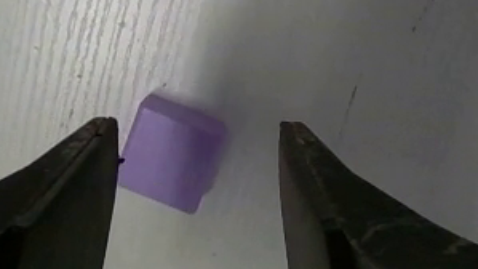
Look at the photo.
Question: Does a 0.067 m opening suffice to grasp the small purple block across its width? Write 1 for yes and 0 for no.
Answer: 1

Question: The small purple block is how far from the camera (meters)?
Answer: 0.204 m.

